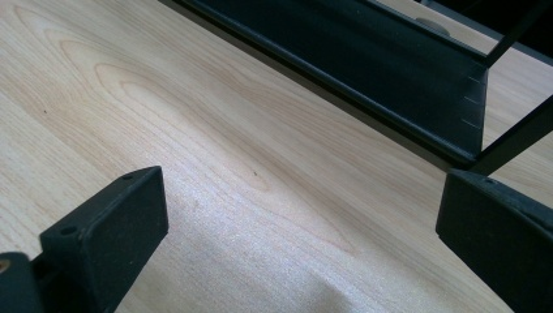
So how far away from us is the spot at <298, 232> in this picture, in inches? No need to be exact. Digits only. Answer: 5
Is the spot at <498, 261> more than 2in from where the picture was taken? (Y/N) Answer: Y.
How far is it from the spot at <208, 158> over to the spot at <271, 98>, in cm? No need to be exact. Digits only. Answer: 7
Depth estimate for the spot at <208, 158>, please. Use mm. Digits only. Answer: 140
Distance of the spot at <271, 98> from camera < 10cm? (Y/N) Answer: N.
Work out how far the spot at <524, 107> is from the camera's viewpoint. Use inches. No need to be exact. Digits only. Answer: 11
